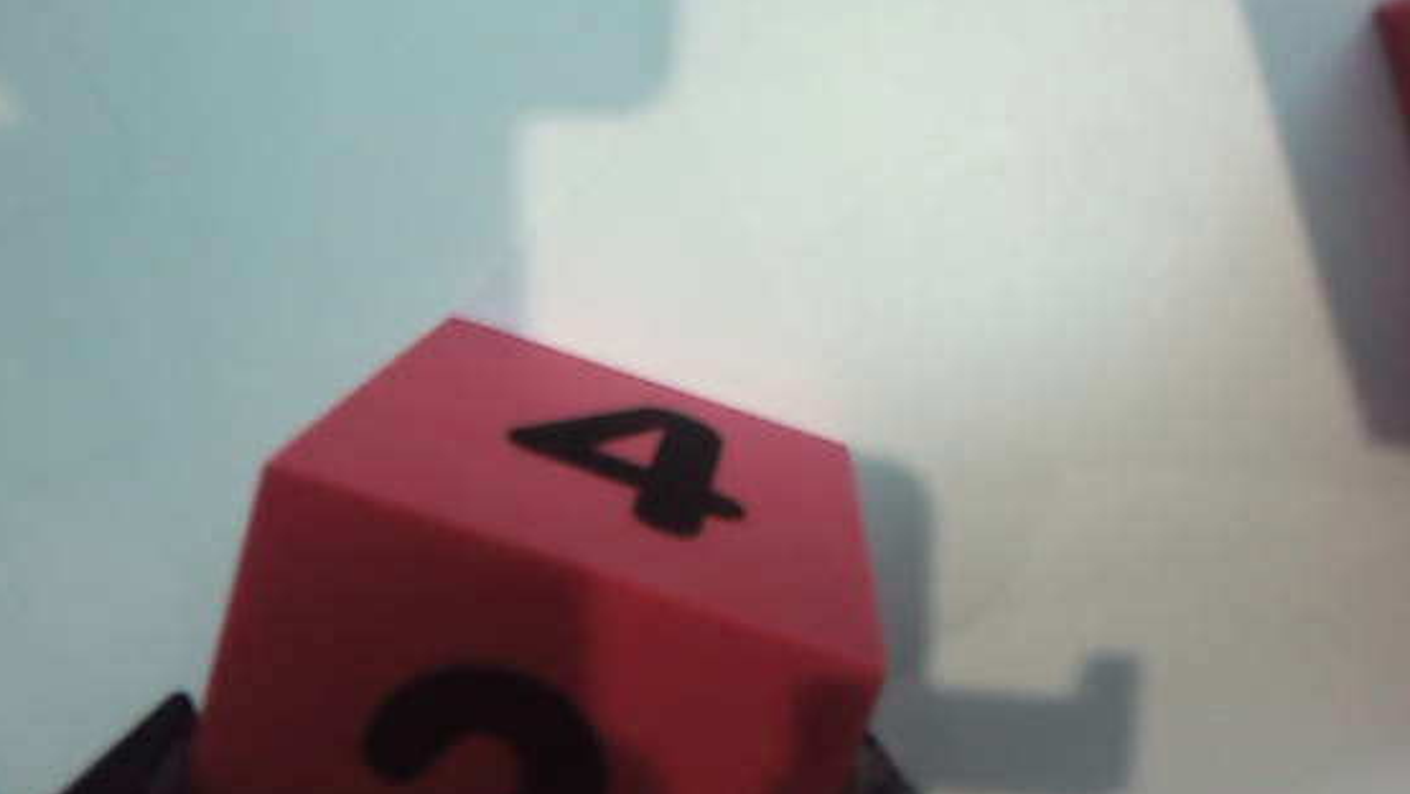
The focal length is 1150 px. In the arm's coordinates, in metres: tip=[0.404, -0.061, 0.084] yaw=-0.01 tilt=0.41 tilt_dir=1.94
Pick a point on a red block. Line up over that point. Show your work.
Red block: pixel (556, 634)
Where the gripper would land: (506, 743)
Gap right in the image: about 0.005 m
Gap up in the image: about 0.012 m
Image right, in the arm's axes = (cos(yaw), sin(yaw)) = (cos(-0.01), sin(-0.01)) = (1.000, -0.010)
Image up, in the arm's axes = (-sin(yaw), cos(yaw)) = (0.010, 1.000)
Move = gap right * image right + gap up * image up = 0.005 * (1.000, -0.010) + 0.012 * (0.010, 1.000) = (0.005, 0.012) m
Target = tip + move = (0.404, -0.061) + (0.005, 0.012) = (0.409, -0.049) m
Length of the move = sqrt(0.005^2 + 0.012^2) = 0.013 m
Lined up to begin with (within 0.02 m)? 0.013 < 0.02, so yes
